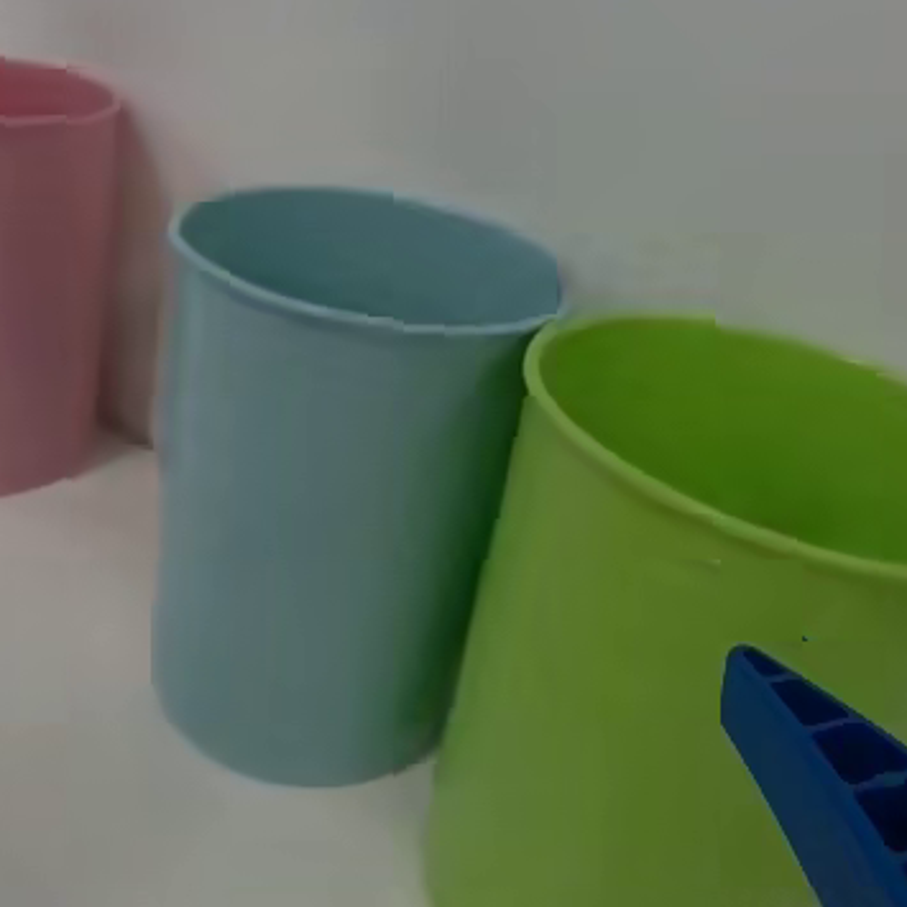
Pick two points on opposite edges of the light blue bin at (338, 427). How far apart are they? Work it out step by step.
Real size ~ 26.8 cm
Edge pixels: (331, 783), (371, 191)
Size in the image = sqrt((371 - 331)**2 + (783 - 191)**2) = 593 px
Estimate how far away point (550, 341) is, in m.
0.341
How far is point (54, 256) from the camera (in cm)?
54.4
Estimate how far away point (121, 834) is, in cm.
39.7
